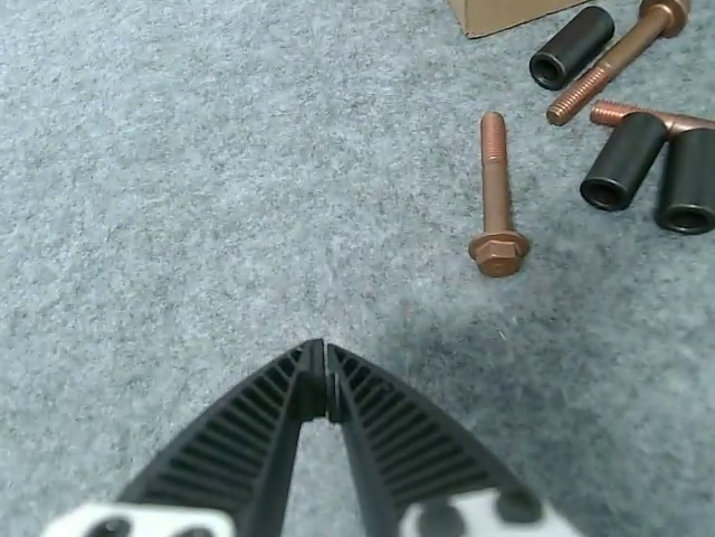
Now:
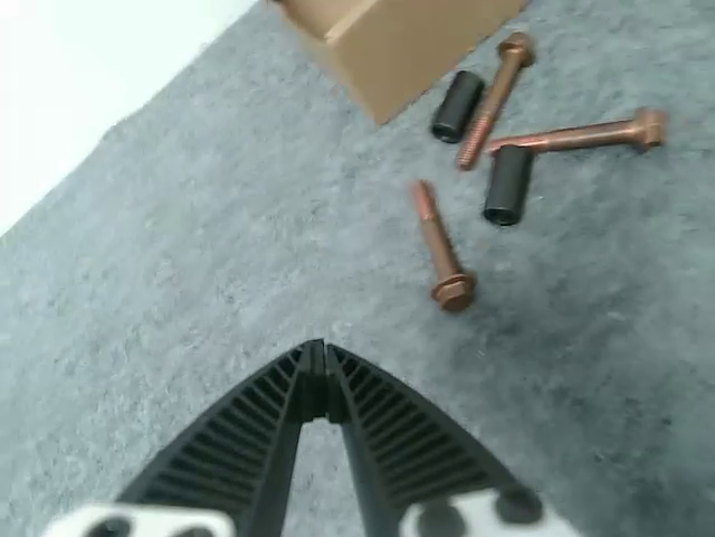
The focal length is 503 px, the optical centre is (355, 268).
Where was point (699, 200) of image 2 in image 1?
out of view
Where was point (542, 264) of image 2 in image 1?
[612, 260]
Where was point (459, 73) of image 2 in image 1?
[591, 9]
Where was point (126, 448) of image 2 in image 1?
[26, 289]
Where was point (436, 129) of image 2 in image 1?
[542, 63]
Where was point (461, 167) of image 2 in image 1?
[552, 118]
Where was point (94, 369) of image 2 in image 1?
[21, 188]
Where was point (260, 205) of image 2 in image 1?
[291, 76]
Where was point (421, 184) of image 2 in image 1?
[499, 117]
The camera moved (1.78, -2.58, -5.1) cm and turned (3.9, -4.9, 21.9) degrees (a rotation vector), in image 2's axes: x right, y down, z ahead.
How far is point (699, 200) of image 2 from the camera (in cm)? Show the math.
In image 1: out of view, so can't triangulate
Depth by eye ≈ 20.5 cm
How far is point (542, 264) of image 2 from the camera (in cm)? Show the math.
In image 1: (612, 260)
Lens distortion: small
Without the rotation = (612, 260) rotated by (-3.9, 4.9, -21.9) degrees = (650, 186)
Shift in x = 650 - 542 = 108 px
Pixels from centre = 650 - 355 = 295 px
Depth = (focal length × move right - pixels from centre × move ahead) / shift = (503 × 1.78 - 295 × (-5.1)) / 108 = (895.34 - (-1504.5)) / 108 = 2399.84 / 108 = 22.2 cm
